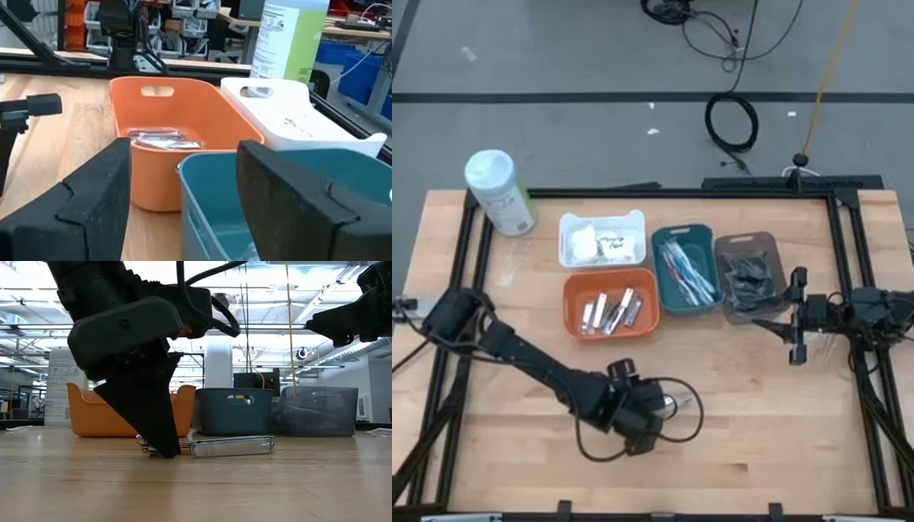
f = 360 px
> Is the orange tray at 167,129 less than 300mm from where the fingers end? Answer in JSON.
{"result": false}
